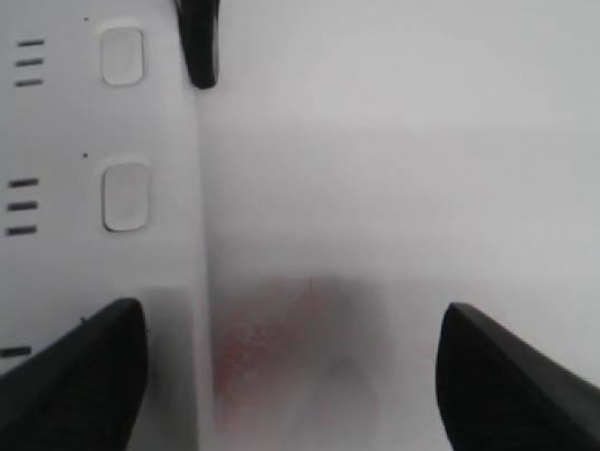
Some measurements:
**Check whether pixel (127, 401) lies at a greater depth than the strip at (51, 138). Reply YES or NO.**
NO

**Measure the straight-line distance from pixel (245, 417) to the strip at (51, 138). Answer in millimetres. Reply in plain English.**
Between pixel (245, 417) and the strip at (51, 138), the distance is 91 millimetres.

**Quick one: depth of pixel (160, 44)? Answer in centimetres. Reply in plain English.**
From the viewpoint of this photo, pixel (160, 44) is 15.5 centimetres away.

